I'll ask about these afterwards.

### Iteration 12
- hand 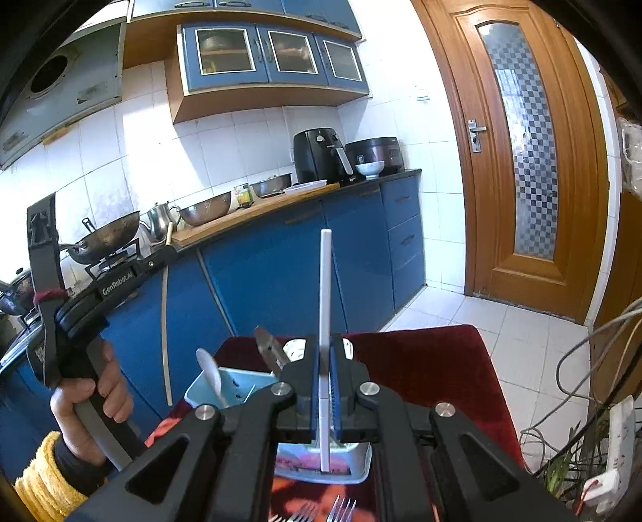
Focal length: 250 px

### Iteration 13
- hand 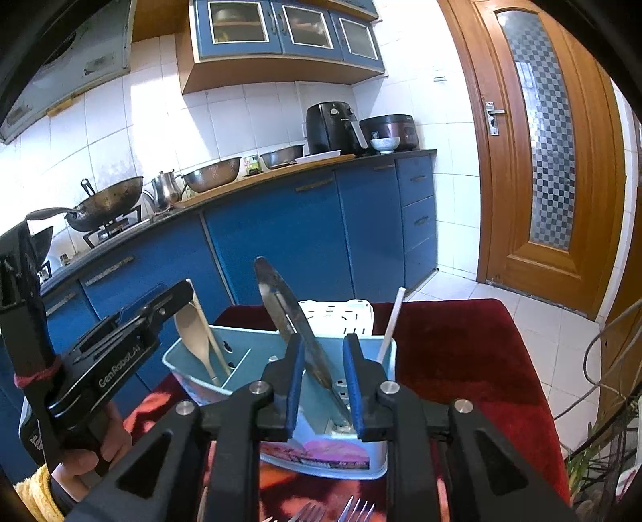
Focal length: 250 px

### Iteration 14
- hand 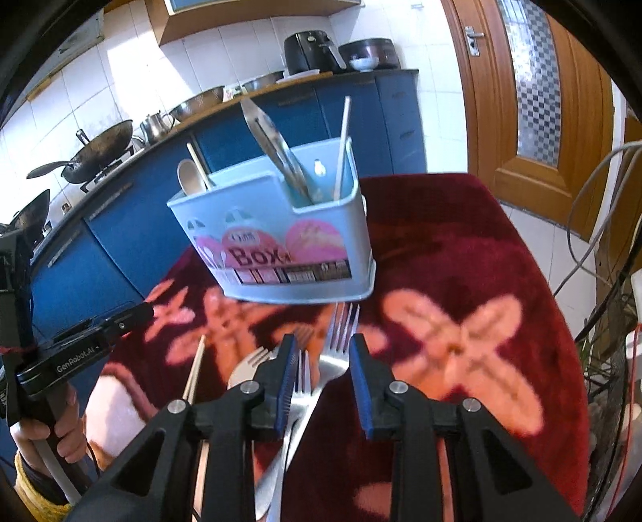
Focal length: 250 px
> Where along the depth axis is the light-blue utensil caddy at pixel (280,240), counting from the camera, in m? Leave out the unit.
0.207
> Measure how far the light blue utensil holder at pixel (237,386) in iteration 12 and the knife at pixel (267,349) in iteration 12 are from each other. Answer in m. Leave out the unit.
0.101
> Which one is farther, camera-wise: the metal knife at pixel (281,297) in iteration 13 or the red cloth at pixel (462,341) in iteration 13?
red cloth
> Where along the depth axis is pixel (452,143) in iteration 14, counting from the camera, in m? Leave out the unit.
1.157
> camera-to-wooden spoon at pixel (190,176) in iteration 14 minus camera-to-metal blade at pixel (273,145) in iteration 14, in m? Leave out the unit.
0.035
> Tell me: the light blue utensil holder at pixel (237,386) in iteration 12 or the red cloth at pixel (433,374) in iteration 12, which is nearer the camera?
light blue utensil holder
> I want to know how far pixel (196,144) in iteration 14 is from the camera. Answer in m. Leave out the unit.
0.550
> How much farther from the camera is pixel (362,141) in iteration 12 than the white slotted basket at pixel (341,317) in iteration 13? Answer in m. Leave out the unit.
0.893
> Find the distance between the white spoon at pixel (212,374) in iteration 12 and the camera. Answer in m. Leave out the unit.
0.256
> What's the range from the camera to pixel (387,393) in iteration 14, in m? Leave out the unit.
0.074
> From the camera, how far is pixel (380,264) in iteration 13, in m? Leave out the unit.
1.108
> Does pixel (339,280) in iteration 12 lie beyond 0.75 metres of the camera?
yep
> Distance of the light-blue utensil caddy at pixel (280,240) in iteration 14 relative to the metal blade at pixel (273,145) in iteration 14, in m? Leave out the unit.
0.091
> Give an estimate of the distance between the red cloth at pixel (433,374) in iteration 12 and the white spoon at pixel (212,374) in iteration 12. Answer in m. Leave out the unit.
0.328
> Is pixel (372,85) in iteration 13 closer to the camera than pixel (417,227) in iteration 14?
nope
